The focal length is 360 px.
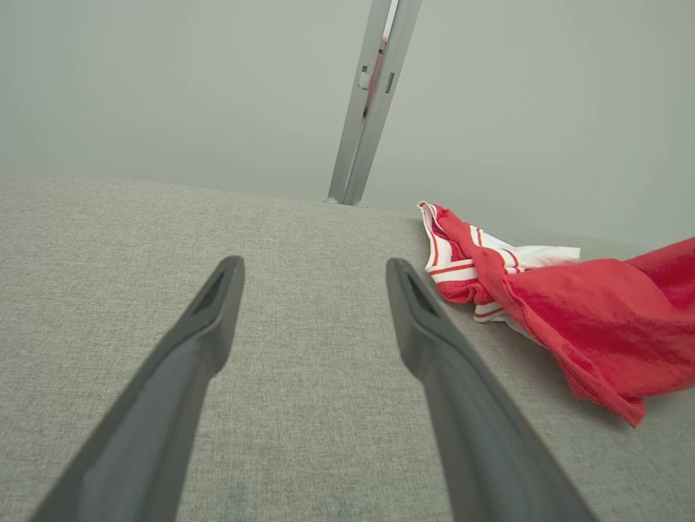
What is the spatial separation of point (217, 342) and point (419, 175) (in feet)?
2.427

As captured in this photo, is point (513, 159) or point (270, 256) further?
point (513, 159)

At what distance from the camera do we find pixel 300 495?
0.543ft

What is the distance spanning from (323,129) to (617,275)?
1.752 feet

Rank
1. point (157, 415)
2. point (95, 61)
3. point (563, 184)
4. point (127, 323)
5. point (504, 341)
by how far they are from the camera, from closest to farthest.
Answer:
point (157, 415)
point (127, 323)
point (504, 341)
point (95, 61)
point (563, 184)

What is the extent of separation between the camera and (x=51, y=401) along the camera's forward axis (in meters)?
0.160

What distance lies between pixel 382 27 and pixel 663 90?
0.607 m

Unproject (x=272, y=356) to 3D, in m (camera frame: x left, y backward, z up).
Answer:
(0.047, -0.219, -0.059)

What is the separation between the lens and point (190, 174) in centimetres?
67.3

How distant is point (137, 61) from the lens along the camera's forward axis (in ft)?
1.783

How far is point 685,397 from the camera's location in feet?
0.969

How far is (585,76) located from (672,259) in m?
0.587

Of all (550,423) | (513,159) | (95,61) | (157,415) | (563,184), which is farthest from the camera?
(563,184)

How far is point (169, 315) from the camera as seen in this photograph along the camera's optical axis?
22.1cm

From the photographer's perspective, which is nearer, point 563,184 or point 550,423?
point 550,423

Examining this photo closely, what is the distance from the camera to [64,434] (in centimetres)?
15.1

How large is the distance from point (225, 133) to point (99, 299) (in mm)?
507

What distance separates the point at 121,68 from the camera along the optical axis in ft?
1.785

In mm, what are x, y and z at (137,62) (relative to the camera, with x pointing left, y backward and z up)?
(357, -544, 339)

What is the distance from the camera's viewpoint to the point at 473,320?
298mm

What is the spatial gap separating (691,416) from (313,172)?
2.041ft

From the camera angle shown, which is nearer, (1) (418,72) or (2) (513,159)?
(1) (418,72)

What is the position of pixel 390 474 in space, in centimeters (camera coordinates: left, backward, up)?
(-2.1, -18.5, -10.8)
